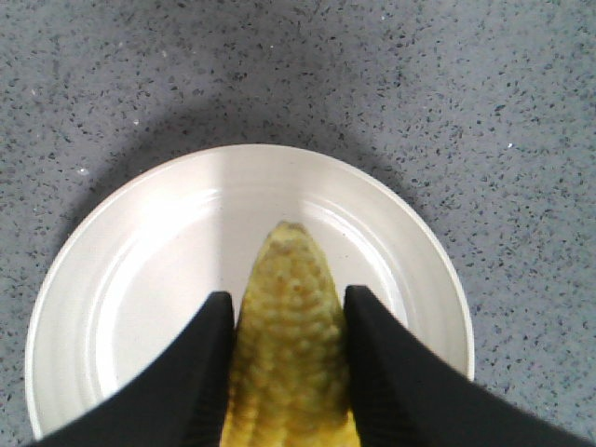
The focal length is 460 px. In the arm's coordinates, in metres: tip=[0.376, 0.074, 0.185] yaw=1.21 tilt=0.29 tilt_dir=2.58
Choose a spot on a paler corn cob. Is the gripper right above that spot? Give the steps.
Paler corn cob: pixel (290, 345)
Going straight down, the gripper lands at: (289, 315)
Error right in the image ≈ -0.003 m
Error up in the image ≈ 0.001 m
Image right, in the arm's axes = (cos(yaw), sin(yaw)) = (cos(1.21), sin(1.21)) = (0.353, 0.936)
Image up, in the arm's axes = (-sin(yaw), cos(yaw)) = (-0.936, 0.353)
Move = error right × image right + error up × image up = -0.003 × (0.353, 0.936) + 0.001 × (-0.936, 0.353) = (-0.002, -0.002) m
Target = tip + move = (0.376, 0.074) + (-0.002, -0.002) = (0.374, 0.072) m
Distance to move = √((-0.002)² + (-0.002)²) = 0.003 m
Lined up (within 0.02 m)? 0.003 < 0.02, so yes
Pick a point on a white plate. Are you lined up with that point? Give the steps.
White plate: pixel (130, 270)
Going straight down, the gripper lands at: (289, 315)
Error right in the image ≈ -0.067 m
Error up in the image ≈ -0.013 m, ignoring height (the point only appears above the landing spot because of the viewpoint)
Image right, in the arm's axes = (cos(yaw), sin(yaw)) = (cos(1.21), sin(1.21)) = (0.353, 0.936)
Image up, in the arm's axes = (-sin(yaw), cos(yaw)) = (-0.936, 0.353)
Move = error right × image right + error up × image up = -0.067 × (0.353, 0.936) + (-0.013) × (-0.936, 0.353) = (-0.011, -0.067) m
Target = tip + move = (0.376, 0.074) + (-0.011, -0.067) = (0.365, 0.007) m
Distance to move = √((-0.011)² + (-0.067)²) = 0.068 m
Lined up (within 0.02 m)? 0.068 ≥ 0.02, so no
